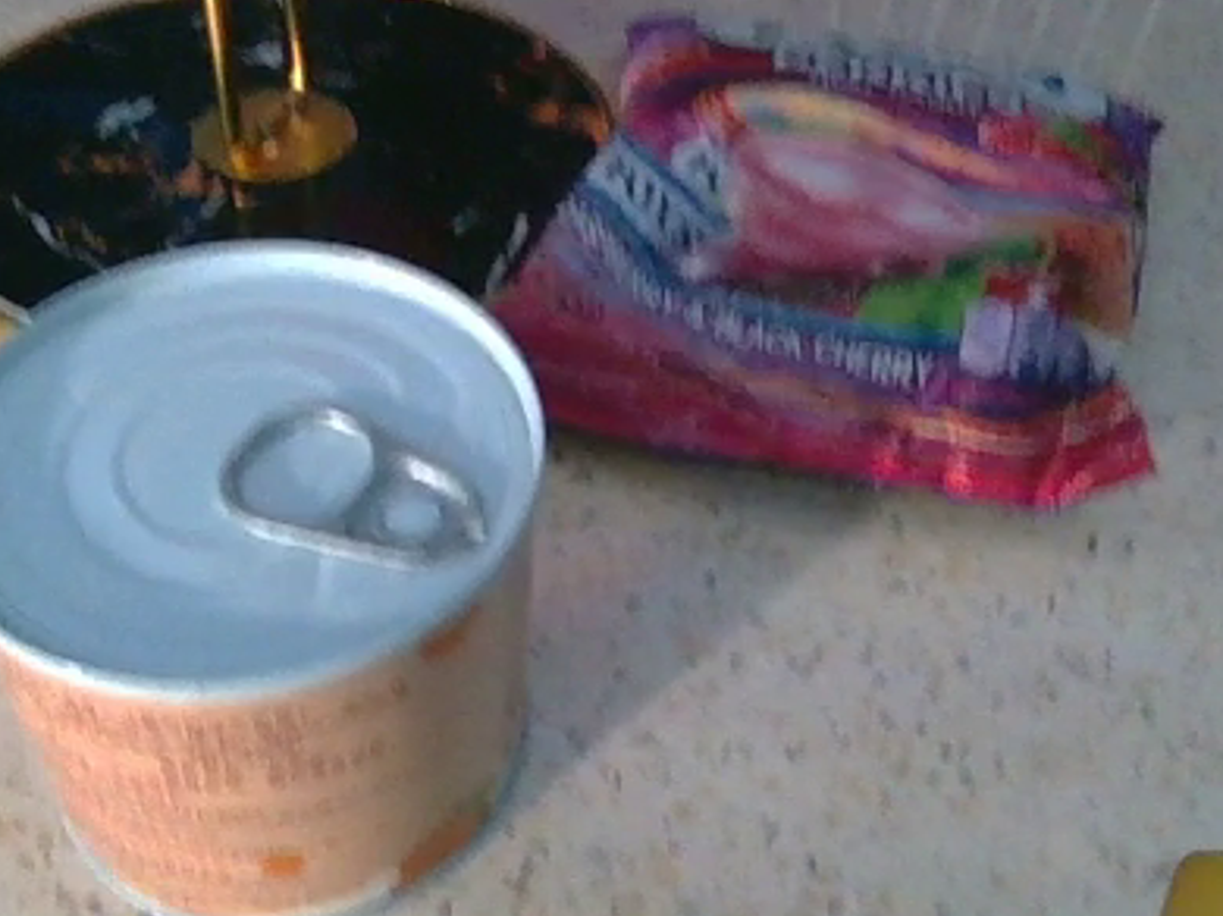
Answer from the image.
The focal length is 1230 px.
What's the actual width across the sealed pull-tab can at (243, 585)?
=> 2.7 inches.
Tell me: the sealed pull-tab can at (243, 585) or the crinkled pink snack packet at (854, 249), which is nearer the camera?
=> The sealed pull-tab can.
